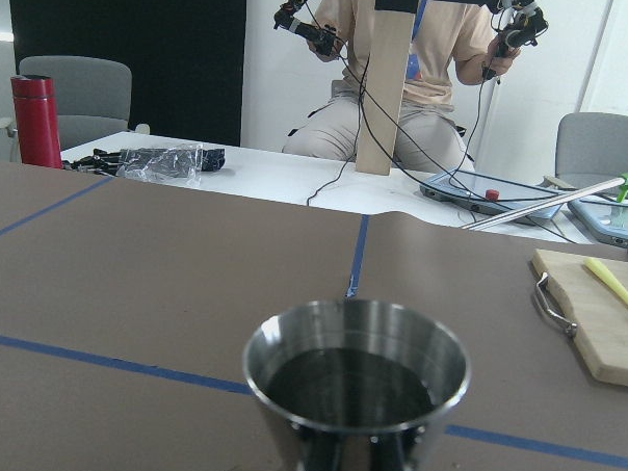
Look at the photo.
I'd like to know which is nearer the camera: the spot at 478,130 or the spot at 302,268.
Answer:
the spot at 302,268
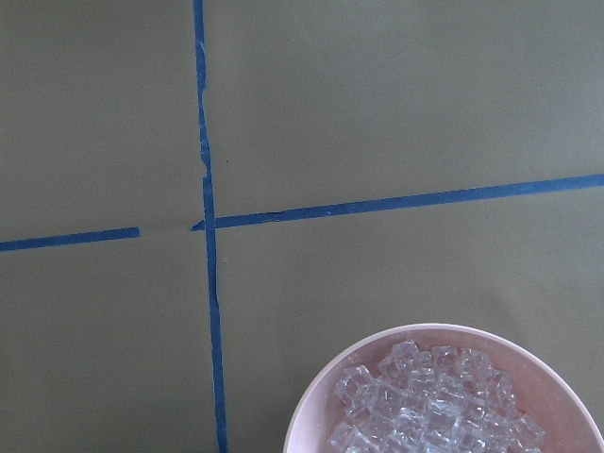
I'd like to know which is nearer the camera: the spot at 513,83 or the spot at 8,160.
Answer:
the spot at 513,83
